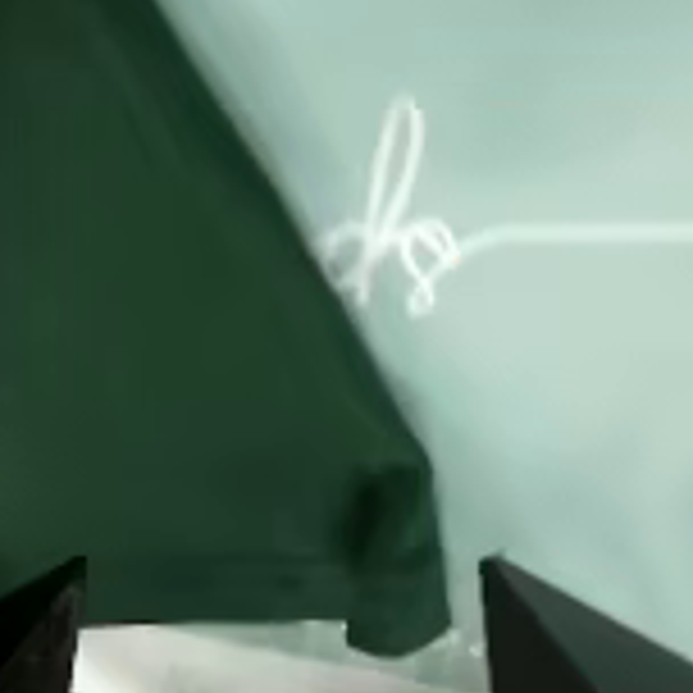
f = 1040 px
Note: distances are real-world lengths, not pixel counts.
The point at (262, 344) from the point at (275, 216), distance? Roughly is fine. Tell me briefly.
That's roughly 3 cm.
Tell me which of the point at (262, 344) and the point at (677, 344) sits nearer to the lens. Tell me briefly.
The nearer one is the point at (677, 344).
I want to know how far the point at (202, 271) is from the point at (581, 590). Roughly is fine. Tell me briefly.
Close to 12 cm.
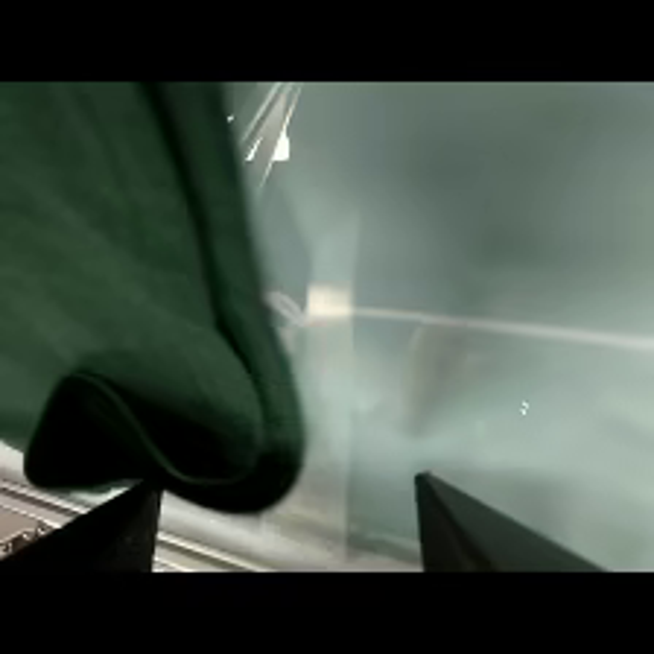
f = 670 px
The point at (115, 302) from the point at (398, 436), distance? Roughly is fine. Tell me briefly.
That's roughly 10 cm.
Tell me which of the point at (632, 410) and the point at (115, 302) sits nearer to the lens. Tell me briefly.
The nearer one is the point at (632, 410).
I want to know how far the point at (632, 410) is from the point at (459, 132). Roughly is fine. Tell me briefly.
Close to 9 cm.
